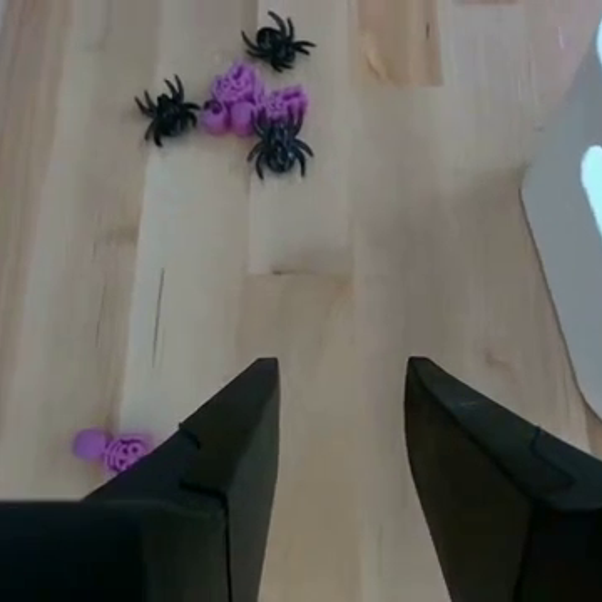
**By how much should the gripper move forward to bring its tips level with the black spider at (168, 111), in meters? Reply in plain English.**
Close to 0.159 metres.

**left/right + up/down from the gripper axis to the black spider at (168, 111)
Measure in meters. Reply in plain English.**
Slide 0.070 metres left and 0.048 metres up.

